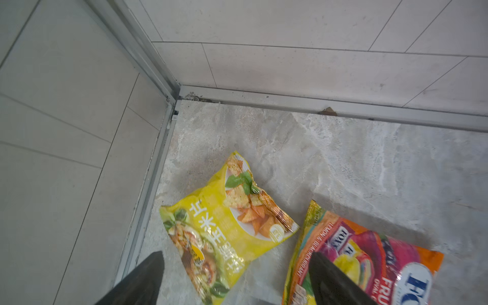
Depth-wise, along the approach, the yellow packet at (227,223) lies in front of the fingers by 7.9 centimeters.
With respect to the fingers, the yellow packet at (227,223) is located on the left.
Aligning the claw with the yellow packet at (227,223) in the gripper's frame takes 1.1 centimeters left and 5.8 centimeters down.
